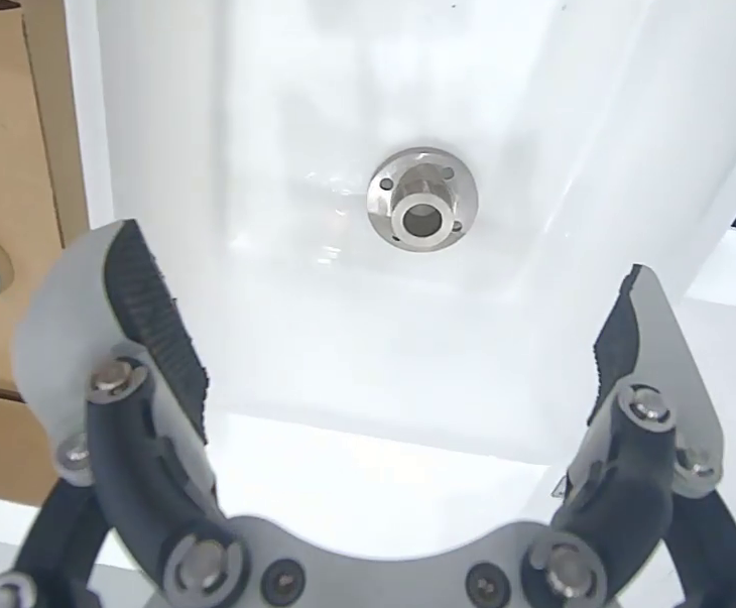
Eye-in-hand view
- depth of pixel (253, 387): 0.34m.
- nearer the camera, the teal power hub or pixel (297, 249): Not in view.
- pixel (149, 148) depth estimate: 0.23m.
